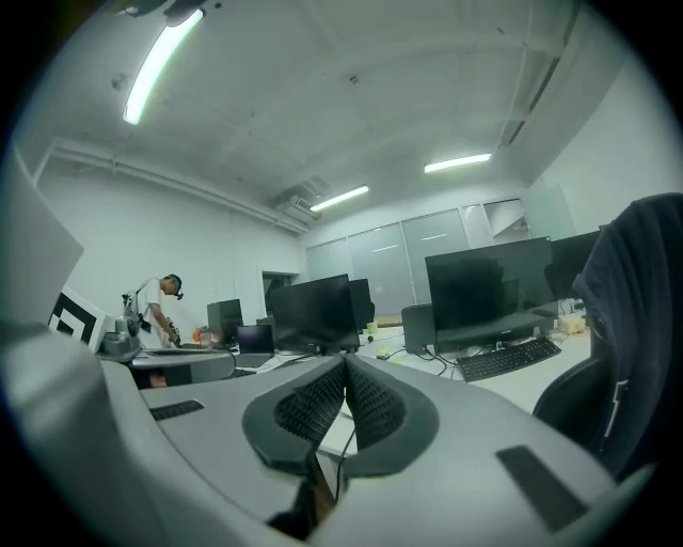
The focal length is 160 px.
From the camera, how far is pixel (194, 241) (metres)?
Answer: 2.08
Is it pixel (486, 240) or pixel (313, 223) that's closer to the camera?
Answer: pixel (486, 240)
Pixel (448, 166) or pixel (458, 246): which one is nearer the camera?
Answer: pixel (448, 166)
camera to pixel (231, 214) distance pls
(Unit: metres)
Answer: 2.74
